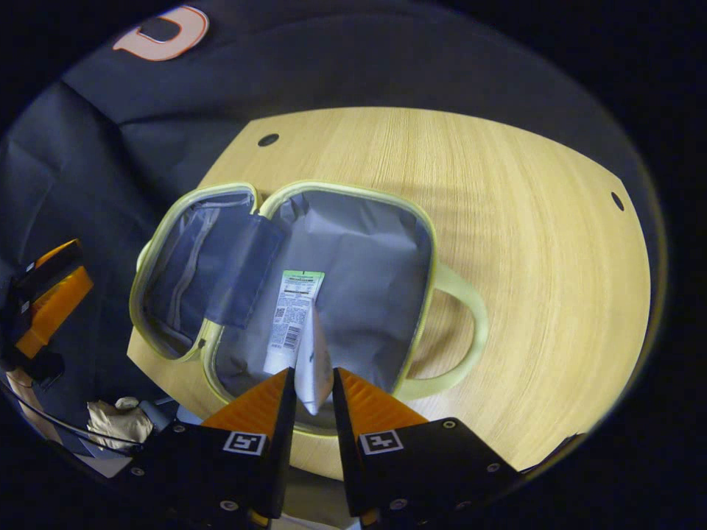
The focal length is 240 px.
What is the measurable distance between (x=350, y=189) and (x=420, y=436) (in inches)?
10.34

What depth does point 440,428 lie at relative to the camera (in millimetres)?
69

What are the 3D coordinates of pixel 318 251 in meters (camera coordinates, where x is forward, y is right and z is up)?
(0.299, -0.044, 0.020)

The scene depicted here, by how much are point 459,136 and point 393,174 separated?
0.605 feet

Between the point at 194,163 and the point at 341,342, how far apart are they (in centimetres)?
75.6

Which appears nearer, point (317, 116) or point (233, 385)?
point (233, 385)

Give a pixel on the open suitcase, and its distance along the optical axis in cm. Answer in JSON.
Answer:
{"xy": [351, 243], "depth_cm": 29.5}

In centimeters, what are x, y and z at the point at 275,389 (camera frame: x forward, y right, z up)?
(11.0, -4.0, -7.9)

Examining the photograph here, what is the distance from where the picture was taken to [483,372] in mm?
228

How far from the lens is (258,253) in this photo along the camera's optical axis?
261 mm

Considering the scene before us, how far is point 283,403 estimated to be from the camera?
3.82 inches

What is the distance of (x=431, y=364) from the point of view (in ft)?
0.803

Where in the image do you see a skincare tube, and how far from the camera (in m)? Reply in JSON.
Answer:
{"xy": [310, 361], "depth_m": 0.117}

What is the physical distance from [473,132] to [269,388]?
537 millimetres

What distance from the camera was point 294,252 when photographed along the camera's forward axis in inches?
11.89

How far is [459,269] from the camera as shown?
0.282m

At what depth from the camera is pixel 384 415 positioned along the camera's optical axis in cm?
8.9

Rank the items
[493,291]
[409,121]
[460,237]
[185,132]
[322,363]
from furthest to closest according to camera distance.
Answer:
1. [185,132]
2. [409,121]
3. [460,237]
4. [493,291]
5. [322,363]

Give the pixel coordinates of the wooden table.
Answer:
[535,258]

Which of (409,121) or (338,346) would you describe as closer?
(338,346)
